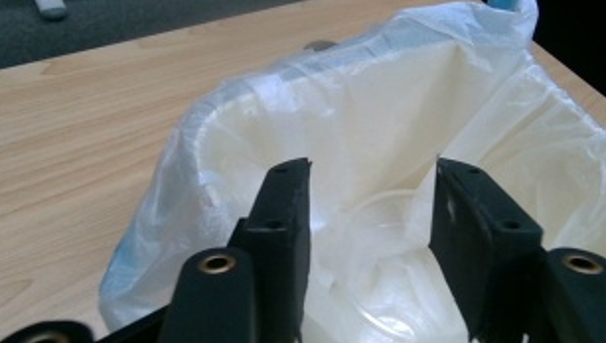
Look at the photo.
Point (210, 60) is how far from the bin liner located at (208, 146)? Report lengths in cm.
My estimate is 25.6 cm.
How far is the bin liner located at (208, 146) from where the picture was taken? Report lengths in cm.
It's 13.8 cm away.
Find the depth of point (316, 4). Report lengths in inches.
It's about 17.7 in away.
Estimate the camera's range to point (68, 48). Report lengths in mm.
Close to 1278 mm.
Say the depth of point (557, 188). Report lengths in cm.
18.7 cm from the camera.
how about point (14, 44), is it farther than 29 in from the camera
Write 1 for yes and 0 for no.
1
